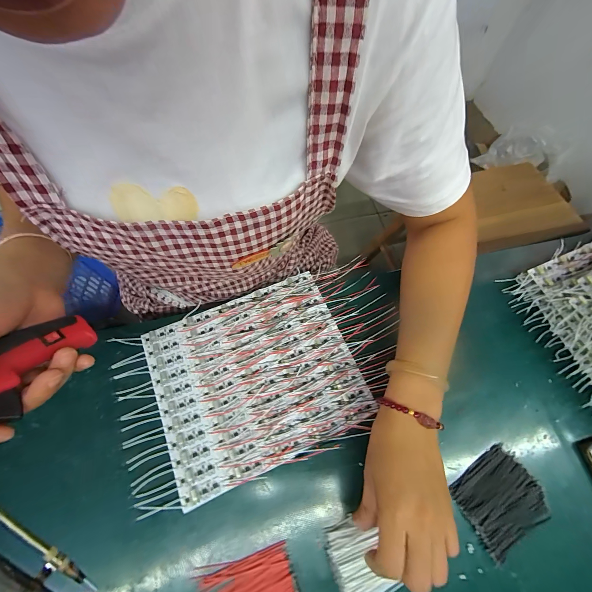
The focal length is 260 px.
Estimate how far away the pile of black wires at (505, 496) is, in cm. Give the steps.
Opposite edges: (467, 468), (527, 533)
Real size ≈ 9.5 cm
Size in the image = sqrt((527 - 467)^2 + (533 - 468)^2) = 88 px
Distance = focal length * real size / size in the image = 260 * 9.5 / 88 = 28.1 cm
